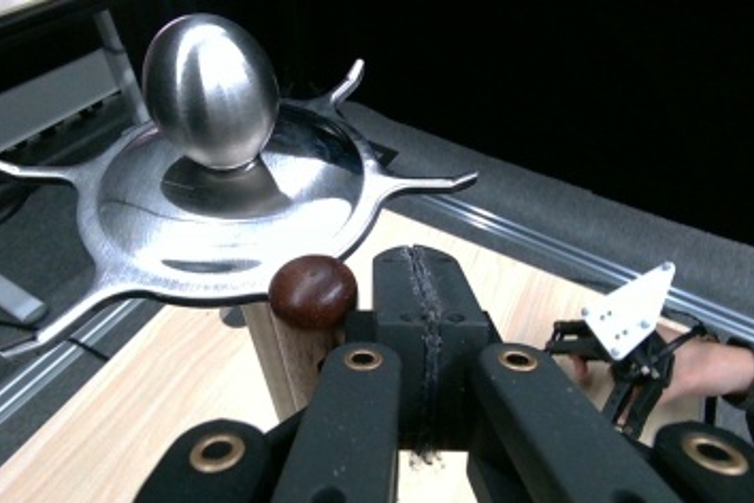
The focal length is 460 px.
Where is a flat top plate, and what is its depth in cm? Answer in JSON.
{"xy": [207, 214], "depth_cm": 11.6}
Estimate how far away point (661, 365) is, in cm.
39.4
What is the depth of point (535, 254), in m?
1.494
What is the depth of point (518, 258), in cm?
148.5
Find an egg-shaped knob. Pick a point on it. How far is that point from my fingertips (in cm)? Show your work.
Where the fingertips would meet: at (410, 286), depth ≈ 11.4 cm
Egg-shaped knob: at (209, 88), depth ≈ 10.2 cm
Ahead = object depth - fingertip depth = 10.2 - 11.4 = -1.2 cm
Right of the fingertips ≈ -4.5 cm
Down from the fingertips ≈ -4.5 cm
Straight-line distance = √(ahead² + right² + down²) = √((-1.2)² + (-4.5)² + (-4.5)²) = 6.5 cm
